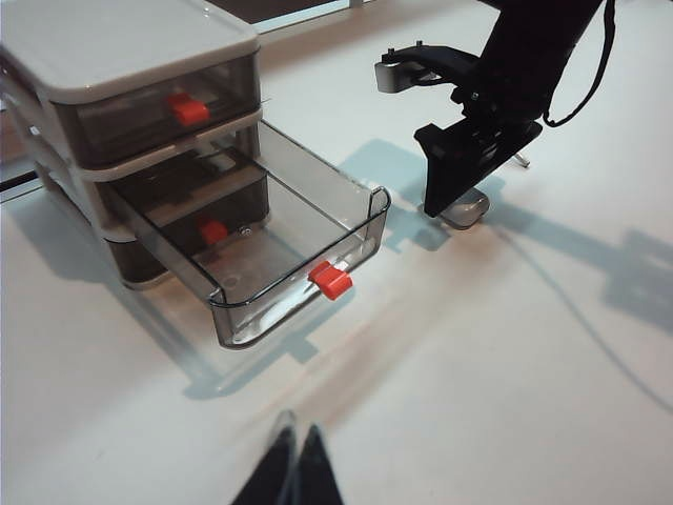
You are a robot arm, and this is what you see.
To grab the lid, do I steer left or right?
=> Left
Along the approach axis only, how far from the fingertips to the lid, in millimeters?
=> Approximately 227 mm
